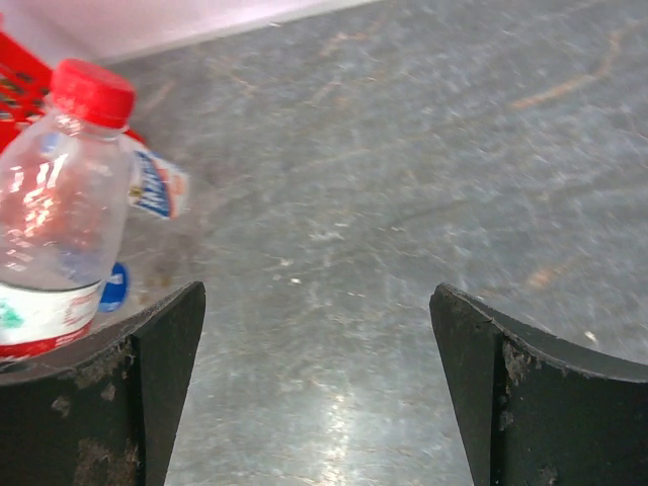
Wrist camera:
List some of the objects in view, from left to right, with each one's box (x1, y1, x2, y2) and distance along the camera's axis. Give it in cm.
clear plastic bottle: [0, 60, 135, 358], 18.9 cm
blue bottle cap: [98, 262, 130, 313], 41.3 cm

